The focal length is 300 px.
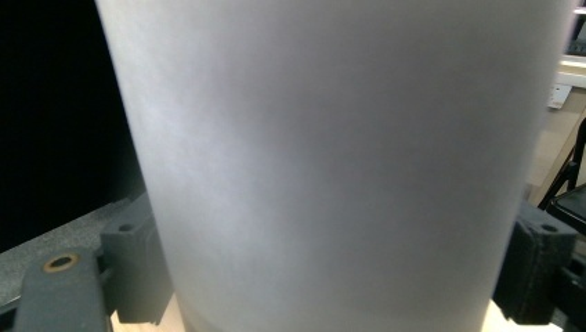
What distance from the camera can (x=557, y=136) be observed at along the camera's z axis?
116.9cm

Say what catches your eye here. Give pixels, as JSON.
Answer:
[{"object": "cup", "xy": [339, 159]}]

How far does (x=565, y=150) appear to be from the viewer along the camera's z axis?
115.2cm

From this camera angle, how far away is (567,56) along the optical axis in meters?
1.151
